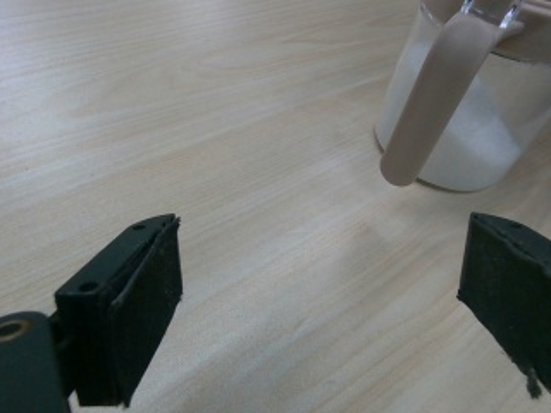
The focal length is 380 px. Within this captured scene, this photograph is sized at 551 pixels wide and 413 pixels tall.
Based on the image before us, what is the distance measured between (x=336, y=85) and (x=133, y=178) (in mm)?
146

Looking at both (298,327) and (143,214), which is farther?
(143,214)

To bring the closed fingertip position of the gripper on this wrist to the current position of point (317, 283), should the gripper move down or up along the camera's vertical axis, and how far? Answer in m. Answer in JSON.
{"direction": "down", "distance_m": 0.024}

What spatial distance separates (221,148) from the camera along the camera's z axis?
0.659 feet

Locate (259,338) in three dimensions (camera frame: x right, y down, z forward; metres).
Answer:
(-0.006, 0.049, 0.138)

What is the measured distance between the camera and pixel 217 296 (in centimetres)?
14.7

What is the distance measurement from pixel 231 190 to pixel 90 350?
0.123 meters

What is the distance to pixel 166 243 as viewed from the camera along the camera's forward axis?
0.293 ft

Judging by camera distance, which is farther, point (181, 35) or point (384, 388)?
point (181, 35)

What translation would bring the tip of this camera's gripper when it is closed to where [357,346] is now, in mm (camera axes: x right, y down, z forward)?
(16, 45, 26)

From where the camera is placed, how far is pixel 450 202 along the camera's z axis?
0.192 m

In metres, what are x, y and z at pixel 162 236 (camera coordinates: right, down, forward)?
(-0.026, 0.007, 0.087)

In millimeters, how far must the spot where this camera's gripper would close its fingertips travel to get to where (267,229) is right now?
60

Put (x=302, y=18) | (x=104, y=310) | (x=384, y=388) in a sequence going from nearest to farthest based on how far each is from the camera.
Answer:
(x=104, y=310), (x=384, y=388), (x=302, y=18)

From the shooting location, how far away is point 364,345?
14.0 cm

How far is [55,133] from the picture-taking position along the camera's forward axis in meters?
0.195

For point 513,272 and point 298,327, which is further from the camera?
point 298,327

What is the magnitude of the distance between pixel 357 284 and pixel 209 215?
72 mm

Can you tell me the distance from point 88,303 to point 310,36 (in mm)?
280

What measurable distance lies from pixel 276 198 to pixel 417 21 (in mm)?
107

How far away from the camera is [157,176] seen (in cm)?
18.4

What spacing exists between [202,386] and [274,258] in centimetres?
5.7

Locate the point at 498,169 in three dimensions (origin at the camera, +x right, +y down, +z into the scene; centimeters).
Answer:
(11.6, -1.9, 18.8)

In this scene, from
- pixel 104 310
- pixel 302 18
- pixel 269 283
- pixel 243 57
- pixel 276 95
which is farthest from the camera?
pixel 302 18

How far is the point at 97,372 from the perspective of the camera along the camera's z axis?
6.7cm

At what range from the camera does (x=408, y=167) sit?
0.156 meters

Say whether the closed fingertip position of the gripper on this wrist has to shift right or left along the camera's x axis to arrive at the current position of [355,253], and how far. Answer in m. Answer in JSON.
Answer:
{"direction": "right", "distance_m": 0.021}
